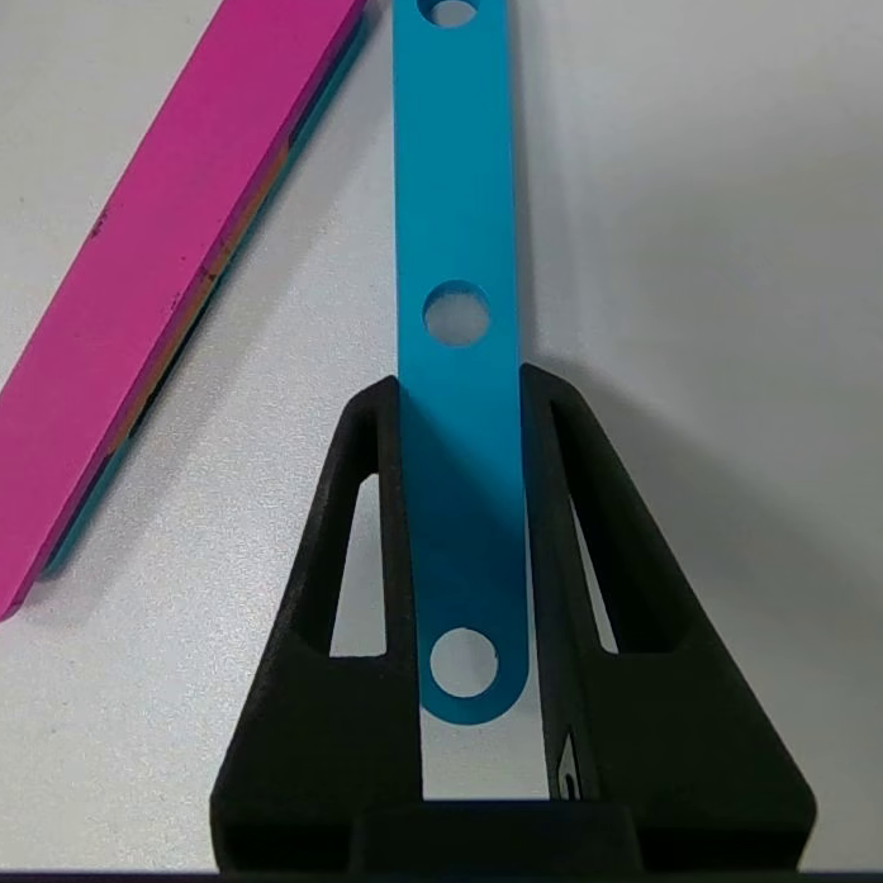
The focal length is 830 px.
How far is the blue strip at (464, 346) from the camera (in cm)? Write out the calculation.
Physical size ≈ 1.8 cm
Edges: (397, 349), (520, 345)
Size in the image = √((520 − 397)² + (349 − 345)²) = 123 px
Distance = focal length × physical size ÷ size in the image = 830 × 1.8 ÷ 123 = 12.1 cm
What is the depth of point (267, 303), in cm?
13.8
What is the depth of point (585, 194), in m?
0.13
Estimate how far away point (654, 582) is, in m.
0.09
